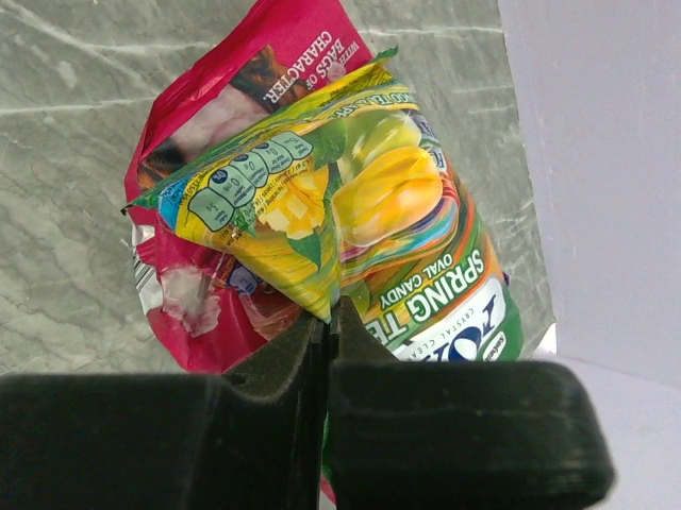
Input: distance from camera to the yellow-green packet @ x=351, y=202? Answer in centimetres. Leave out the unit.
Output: 13.9
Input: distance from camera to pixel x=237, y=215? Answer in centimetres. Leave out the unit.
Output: 11.4
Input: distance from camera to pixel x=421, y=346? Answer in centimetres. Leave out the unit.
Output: 16.6
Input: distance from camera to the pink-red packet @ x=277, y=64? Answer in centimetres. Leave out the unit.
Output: 17.1
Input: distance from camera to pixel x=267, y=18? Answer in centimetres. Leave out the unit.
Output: 17.5
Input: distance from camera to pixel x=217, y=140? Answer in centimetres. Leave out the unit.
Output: 15.7
